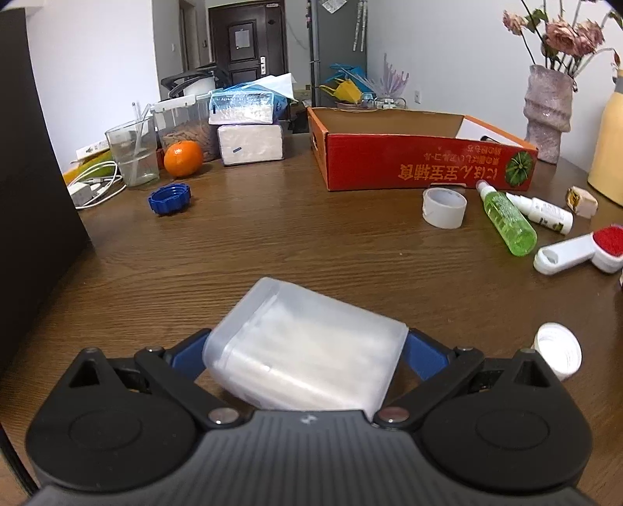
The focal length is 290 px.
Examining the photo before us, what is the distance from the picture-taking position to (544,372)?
6.9cm

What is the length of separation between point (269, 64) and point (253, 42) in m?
0.475

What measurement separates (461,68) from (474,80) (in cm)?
14.3

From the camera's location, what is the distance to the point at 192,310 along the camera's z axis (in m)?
0.197

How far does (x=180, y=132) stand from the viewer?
0.434 meters

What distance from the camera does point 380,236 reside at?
0.262 m

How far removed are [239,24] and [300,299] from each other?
4.924 m

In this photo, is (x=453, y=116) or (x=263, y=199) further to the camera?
(x=453, y=116)

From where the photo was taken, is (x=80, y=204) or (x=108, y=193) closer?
(x=80, y=204)

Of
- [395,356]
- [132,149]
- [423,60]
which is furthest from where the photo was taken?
[423,60]

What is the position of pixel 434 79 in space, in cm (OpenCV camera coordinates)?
(75.1, -108.6, 139.0)

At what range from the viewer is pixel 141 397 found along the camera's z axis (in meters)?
0.058

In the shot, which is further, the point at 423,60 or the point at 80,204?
the point at 423,60

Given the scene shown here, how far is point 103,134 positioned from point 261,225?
2919 mm

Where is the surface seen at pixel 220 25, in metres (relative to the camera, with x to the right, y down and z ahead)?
(-1.374, -3.602, 3.240)

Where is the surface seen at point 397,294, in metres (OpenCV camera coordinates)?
(0.063, 0.025, 0.203)

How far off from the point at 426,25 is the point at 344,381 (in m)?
2.041

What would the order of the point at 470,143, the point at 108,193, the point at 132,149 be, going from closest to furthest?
the point at 470,143, the point at 132,149, the point at 108,193

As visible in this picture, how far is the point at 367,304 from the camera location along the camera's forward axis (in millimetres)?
196

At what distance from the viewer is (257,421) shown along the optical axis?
0.057 meters

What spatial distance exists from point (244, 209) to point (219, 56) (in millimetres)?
4698

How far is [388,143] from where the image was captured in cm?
30.4

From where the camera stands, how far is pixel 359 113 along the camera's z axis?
48.6cm
